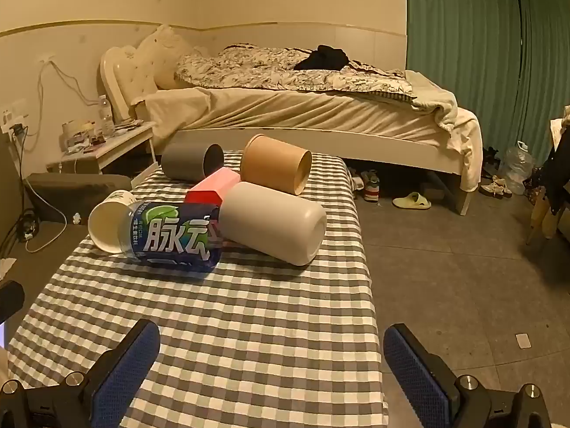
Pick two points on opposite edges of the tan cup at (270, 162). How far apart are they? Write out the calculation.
Real size ≈ 10.7 cm
Endpoints: (242, 155), (309, 173)
Size in the image = √((309 - 242)² + (173 - 155)²) = 69 px
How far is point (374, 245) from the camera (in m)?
1.11
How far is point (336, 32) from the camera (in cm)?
194.3
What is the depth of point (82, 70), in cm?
92.1
